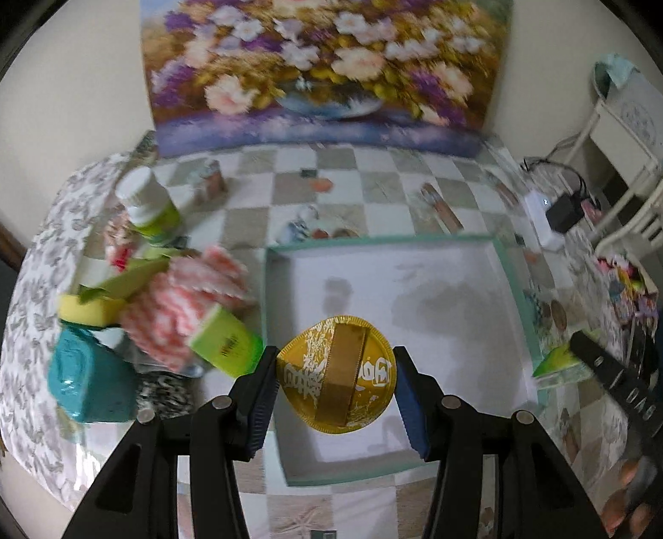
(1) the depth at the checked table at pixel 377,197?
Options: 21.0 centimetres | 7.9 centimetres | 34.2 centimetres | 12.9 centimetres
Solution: 34.2 centimetres
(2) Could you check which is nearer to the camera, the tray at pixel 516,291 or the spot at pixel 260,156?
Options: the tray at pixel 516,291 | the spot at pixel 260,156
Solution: the tray at pixel 516,291
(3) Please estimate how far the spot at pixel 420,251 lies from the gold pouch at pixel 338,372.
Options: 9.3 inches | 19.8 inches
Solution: 9.3 inches
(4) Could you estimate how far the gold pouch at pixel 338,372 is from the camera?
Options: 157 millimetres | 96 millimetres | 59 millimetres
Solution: 96 millimetres
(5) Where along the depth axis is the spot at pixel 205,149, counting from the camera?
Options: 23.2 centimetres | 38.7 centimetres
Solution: 38.7 centimetres
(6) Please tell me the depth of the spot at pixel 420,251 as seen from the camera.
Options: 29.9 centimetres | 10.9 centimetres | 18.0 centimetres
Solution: 29.9 centimetres
